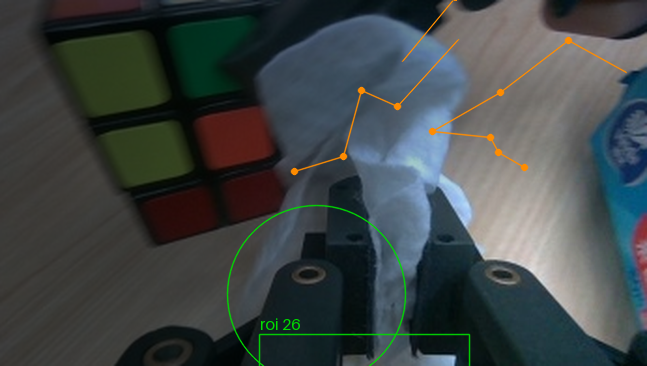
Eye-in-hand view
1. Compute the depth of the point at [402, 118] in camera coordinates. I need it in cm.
8.0 cm
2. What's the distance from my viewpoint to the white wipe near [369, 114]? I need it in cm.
8.0 cm
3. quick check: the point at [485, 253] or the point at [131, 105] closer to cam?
the point at [131, 105]
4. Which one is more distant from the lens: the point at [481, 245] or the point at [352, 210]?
the point at [481, 245]
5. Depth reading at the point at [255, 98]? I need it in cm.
8.4 cm
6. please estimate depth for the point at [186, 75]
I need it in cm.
7.9 cm
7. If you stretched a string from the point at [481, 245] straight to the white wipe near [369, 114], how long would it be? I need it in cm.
10.7 cm
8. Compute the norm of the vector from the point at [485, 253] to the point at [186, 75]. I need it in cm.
13.2 cm
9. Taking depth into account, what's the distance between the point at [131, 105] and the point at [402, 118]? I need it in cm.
5.2 cm
